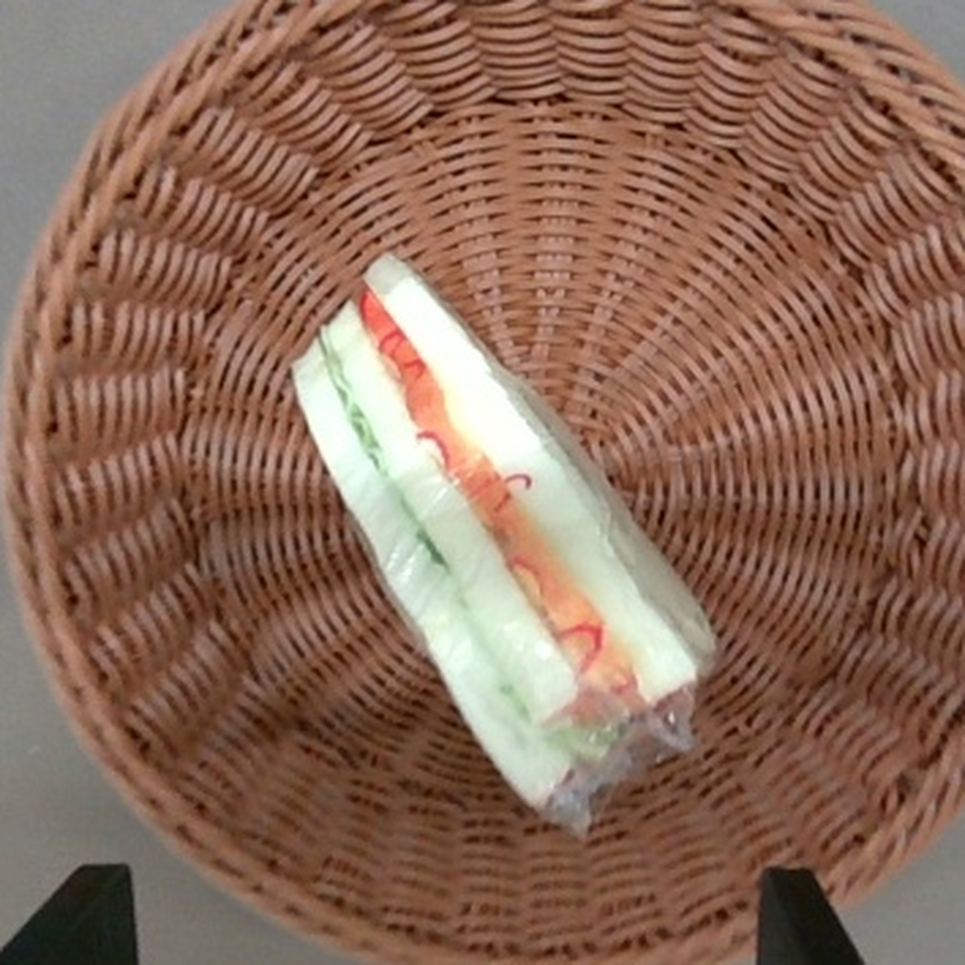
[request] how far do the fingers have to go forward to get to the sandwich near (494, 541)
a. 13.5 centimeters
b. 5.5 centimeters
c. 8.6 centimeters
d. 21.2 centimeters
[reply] c. 8.6 centimeters
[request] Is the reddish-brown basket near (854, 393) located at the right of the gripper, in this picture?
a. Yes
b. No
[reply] a. Yes
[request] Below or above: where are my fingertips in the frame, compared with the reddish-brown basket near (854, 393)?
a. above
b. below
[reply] b. below
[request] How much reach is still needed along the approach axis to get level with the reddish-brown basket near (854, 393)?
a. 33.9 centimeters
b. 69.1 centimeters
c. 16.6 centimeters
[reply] c. 16.6 centimeters
